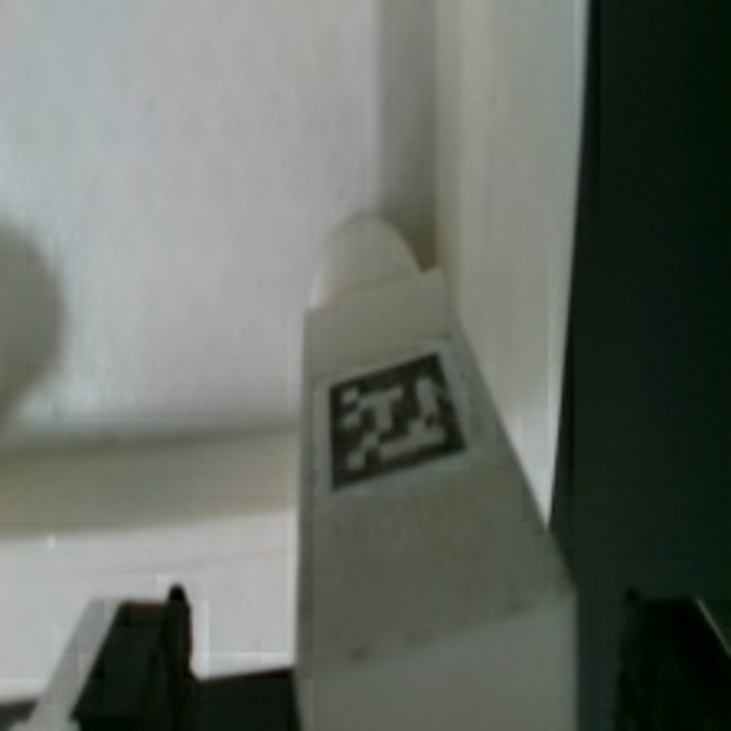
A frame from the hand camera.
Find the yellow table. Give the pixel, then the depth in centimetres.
Not in frame
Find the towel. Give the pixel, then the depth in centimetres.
Not in the image
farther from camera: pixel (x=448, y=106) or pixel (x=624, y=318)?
Pixel (x=624, y=318)
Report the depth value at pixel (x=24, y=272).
Approximately 13.1 cm
